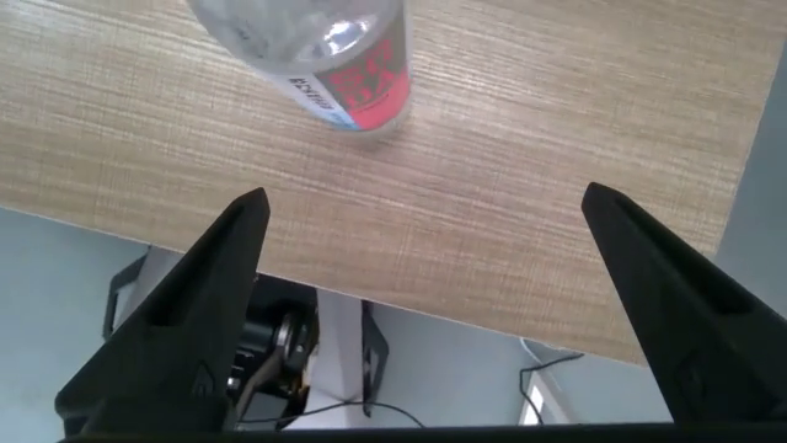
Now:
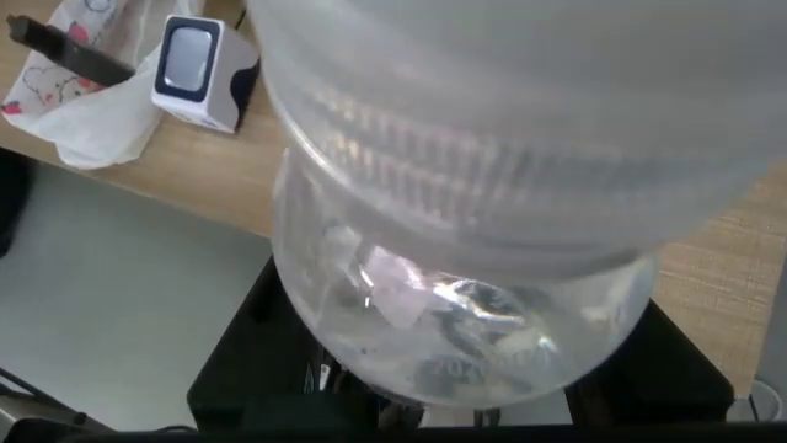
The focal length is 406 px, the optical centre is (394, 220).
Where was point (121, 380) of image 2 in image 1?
out of view
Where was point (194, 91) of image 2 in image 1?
out of view
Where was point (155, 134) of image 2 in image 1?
out of view
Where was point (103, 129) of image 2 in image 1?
out of view
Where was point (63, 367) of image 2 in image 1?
out of view
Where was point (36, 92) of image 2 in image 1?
out of view
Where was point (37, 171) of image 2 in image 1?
out of view
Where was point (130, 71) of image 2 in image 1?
out of view
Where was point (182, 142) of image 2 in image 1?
out of view
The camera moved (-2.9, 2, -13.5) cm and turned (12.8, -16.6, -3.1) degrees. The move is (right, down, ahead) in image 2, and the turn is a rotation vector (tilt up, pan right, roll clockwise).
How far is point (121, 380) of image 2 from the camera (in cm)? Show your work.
Same point in image 1: out of view, so can't triangulate
Depth: about 138.9 cm
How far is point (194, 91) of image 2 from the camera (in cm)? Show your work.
Same point in image 1: out of view, so can't triangulate
Depth: about 44.7 cm
